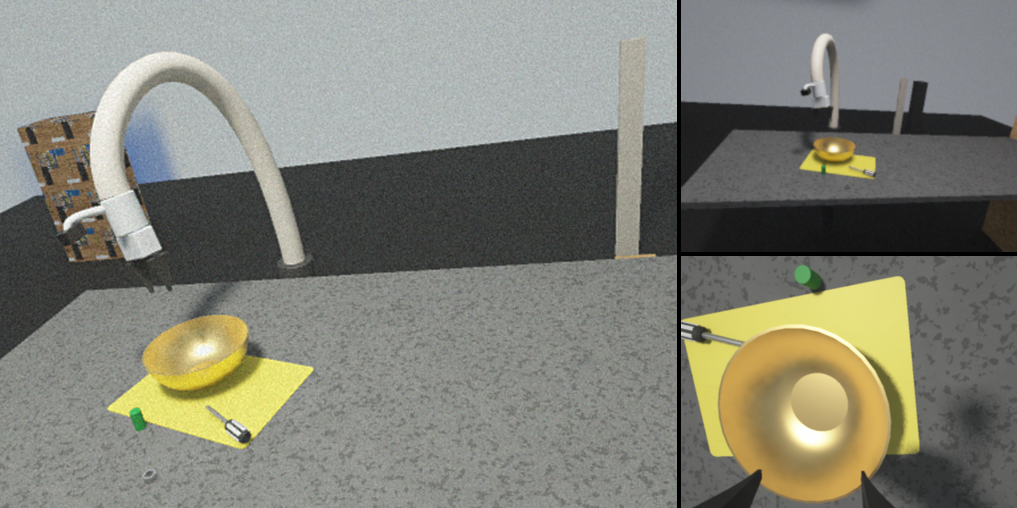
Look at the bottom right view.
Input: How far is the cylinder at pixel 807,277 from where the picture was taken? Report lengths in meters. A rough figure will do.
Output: Approx. 0.27 meters
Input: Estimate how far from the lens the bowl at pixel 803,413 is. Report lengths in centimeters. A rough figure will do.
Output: Approx. 33 centimeters
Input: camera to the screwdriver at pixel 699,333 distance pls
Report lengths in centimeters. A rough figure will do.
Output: Approx. 33 centimeters
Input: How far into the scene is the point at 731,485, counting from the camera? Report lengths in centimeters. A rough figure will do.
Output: Approx. 39 centimeters
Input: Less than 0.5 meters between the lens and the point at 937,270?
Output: Yes
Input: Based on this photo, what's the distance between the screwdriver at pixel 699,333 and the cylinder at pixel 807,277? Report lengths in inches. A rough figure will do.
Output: Approx. 7 inches
